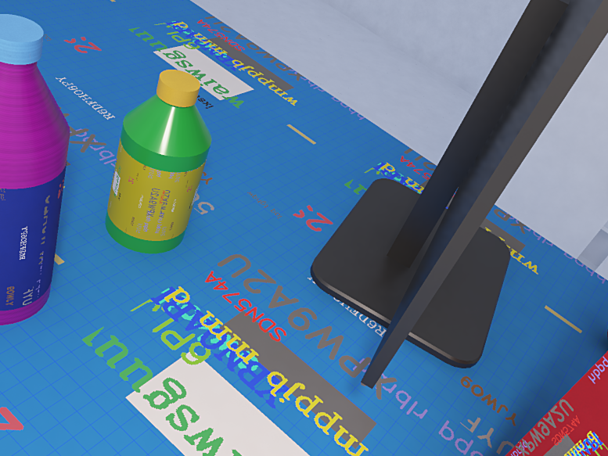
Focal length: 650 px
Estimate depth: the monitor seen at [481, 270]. 66.2 cm
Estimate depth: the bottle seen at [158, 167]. 48.3 cm
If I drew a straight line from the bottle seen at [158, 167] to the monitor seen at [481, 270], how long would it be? 35.1 cm
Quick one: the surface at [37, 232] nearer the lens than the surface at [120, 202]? Yes
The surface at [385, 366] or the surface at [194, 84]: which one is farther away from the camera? The surface at [194, 84]
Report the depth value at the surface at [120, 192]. 50.9 cm
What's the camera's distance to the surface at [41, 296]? 45.2 cm
